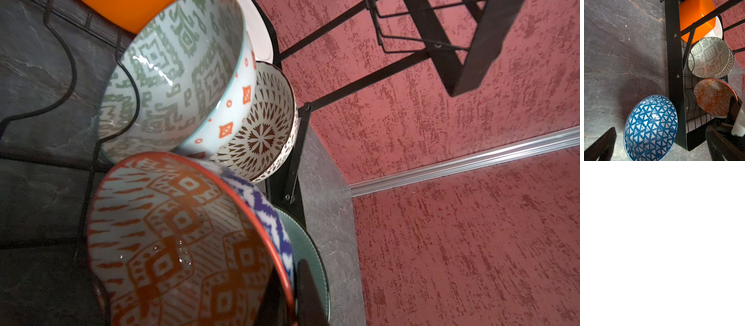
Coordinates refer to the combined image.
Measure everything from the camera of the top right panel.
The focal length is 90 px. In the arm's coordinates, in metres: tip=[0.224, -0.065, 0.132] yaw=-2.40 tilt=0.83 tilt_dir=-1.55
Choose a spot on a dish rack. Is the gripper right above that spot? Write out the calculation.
Dish rack: at (675, 69)
Where the gripper would land: (625, 111)
Gap right in the image ~ 0.100 m
Gap up in the image ~ 0.089 m
Image right, in the arm's axes = (cos(yaw), sin(yaw)) = (cos(-2.40), sin(-2.40)) = (-0.737, -0.675)
Image up, in the arm's axes = (-sin(yaw), cos(yaw)) = (0.675, -0.737)
Move = gap right * image right + gap up * image up = 0.100 * (-0.737, -0.675) + 0.089 * (0.675, -0.737) = (-0.014, -0.133) m
Goal = tip + move = (0.224, -0.065) + (-0.014, -0.133) = (0.210, -0.198) m
Length of the move = sqrt((-0.014)**2 + (-0.133)**2) = 0.134 m
Lined up (within 0.02 m)? 0.134 >= 0.02, so no
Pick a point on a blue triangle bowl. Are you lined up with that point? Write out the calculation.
Blue triangle bowl: at (650, 127)
Where the gripper would land: (625, 111)
Gap right in the image ~ 0.055 m
Gap up in the image ~ -0.039 m
Image right, in the arm's axes = (cos(yaw), sin(yaw)) = (cos(-2.40), sin(-2.40)) = (-0.737, -0.675)
Image up, in the arm's axes = (-sin(yaw), cos(yaw)) = (0.675, -0.737)
Move = gap right * image right + gap up * image up = 0.055 * (-0.737, -0.675) + (-0.039) * (0.675, -0.737) = (-0.067, -0.008) m
Goal = tip + move = (0.224, -0.065) + (-0.067, -0.008) = (0.157, -0.073) m
Length of the move = sqrt((-0.067)**2 + (-0.008)**2) = 0.067 m
Lined up (within 0.02 m)? 0.067 >= 0.02, so no
